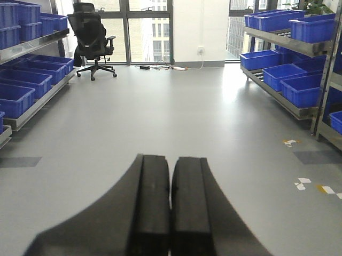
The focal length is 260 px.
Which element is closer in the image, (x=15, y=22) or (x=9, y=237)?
(x=9, y=237)

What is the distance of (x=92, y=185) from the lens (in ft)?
5.420

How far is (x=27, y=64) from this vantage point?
319.5 centimetres

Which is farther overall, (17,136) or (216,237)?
(17,136)

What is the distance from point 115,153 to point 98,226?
1982 millimetres

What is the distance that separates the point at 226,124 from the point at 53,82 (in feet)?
6.358

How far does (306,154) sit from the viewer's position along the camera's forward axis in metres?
1.933

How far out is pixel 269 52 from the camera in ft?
11.922

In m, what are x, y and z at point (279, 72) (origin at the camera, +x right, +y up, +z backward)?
(1.248, 0.477, -2.935)

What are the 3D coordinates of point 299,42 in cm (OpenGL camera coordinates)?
(107.4, 58.7, -215.8)

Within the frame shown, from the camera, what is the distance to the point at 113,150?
2047mm

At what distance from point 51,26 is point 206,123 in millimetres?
1935

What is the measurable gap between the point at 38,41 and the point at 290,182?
2454 mm

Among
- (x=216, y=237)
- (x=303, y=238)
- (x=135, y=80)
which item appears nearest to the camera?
(x=216, y=237)

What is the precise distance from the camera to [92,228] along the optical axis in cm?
7.0

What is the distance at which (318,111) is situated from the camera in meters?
2.084

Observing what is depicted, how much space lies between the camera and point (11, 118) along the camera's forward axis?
81.78 inches
